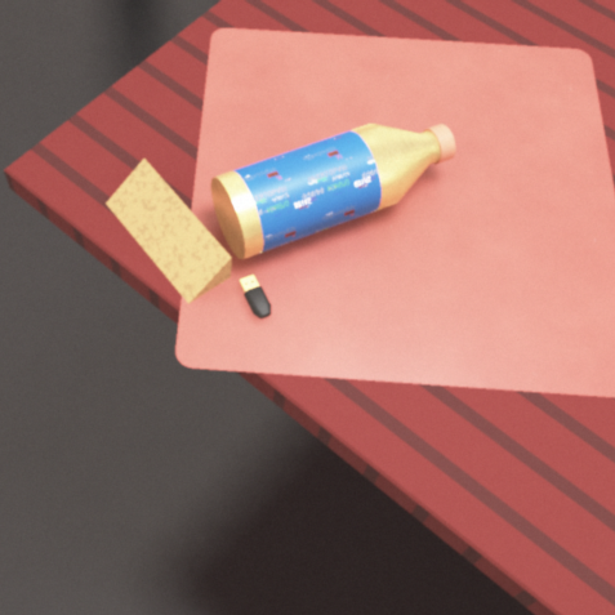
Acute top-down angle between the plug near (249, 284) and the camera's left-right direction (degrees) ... 64
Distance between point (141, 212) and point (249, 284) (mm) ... 109
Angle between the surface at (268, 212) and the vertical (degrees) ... 48
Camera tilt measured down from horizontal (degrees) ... 60
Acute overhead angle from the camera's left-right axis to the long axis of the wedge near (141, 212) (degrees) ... 51
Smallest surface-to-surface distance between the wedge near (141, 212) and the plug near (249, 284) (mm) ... 9
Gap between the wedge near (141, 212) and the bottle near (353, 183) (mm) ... 10
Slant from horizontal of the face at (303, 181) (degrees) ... 19
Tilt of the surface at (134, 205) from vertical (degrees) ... 55
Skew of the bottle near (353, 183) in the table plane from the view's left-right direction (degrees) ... 26
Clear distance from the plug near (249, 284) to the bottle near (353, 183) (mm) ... 14
